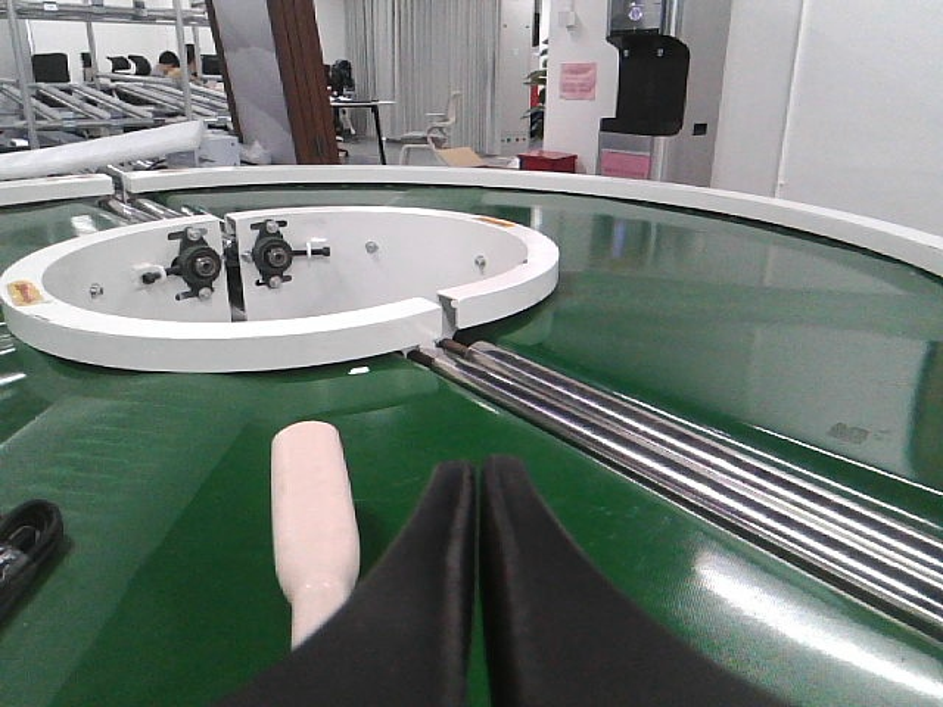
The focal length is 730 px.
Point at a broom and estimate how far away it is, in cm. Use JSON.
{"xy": [313, 516], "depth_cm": 33.5}
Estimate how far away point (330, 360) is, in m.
0.641
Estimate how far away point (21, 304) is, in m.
0.687
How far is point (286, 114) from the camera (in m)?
2.062
